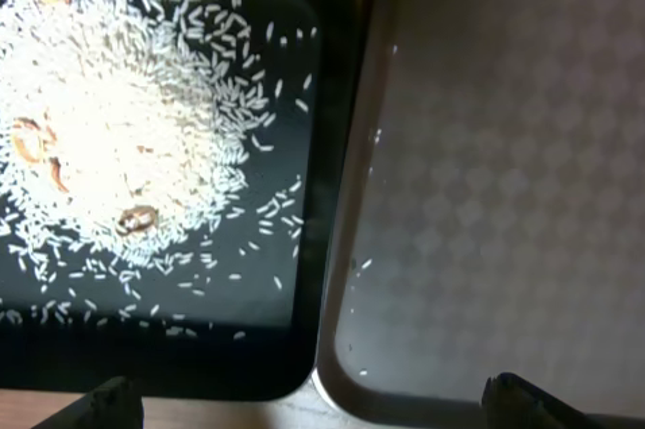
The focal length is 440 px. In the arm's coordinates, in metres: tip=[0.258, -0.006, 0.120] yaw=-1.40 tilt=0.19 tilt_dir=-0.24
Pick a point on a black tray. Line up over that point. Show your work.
Black tray: at (259, 364)
Spot straight below the gripper: (288, 239)
Offset right in the image ≈ -0.015 m
Offset up in the image ≈ -0.065 m
Image right, in the arm's axes = (cos(yaw), sin(yaw)) = (cos(-1.40), sin(-1.40)) = (0.170, -0.985)
Image up, in the arm's axes = (-sin(yaw), cos(yaw)) = (0.985, 0.170)
Move = offset right · image right + offset up · image up = -0.015 · (0.170, -0.985) + (-0.065) · (0.985, 0.170) = (-0.067, 0.004) m
New position = tip + move = (0.258, -0.006) + (-0.067, 0.004) = (0.191, -0.002) m
Length of the move = √((-0.067)² + 0.004²) = 0.067 m
Lined up to begin with (within 0.02 m)? 0.067 ≥ 0.02, so no
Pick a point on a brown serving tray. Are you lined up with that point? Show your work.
Brown serving tray: at (549, 176)
Spot straight below the gripper: (288, 239)
Offset right in the image ≈ 0.130 m
Offset up in the image ≈ 0.032 m
Image right, in the arm's axes = (cos(yaw), sin(yaw)) = (cos(-1.40), sin(-1.40)) = (0.170, -0.985)
Image up, in the arm's axes = (-sin(yaw), cos(yaw)) = (0.985, 0.170)
Move = offset right · image right + offset up · image up = 0.130 · (0.170, -0.985) + 0.032 · (0.985, 0.170) = (0.054, -0.123) m
New position = tip + move = (0.258, -0.006) + (0.054, -0.123) = (0.312, -0.129) m
Length of the move = √(0.054² + (-0.123)²) = 0.134 m
Lined up (within 0.02 m)? 0.134 ≥ 0.02, so no
